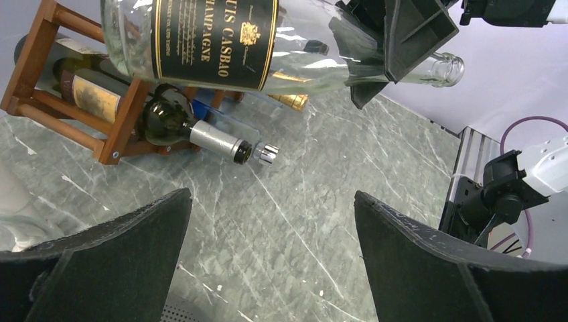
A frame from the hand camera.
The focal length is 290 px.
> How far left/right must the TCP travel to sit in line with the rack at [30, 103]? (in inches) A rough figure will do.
10 inches left
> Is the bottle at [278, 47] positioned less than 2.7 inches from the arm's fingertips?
No
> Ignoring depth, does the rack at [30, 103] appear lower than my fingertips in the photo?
No
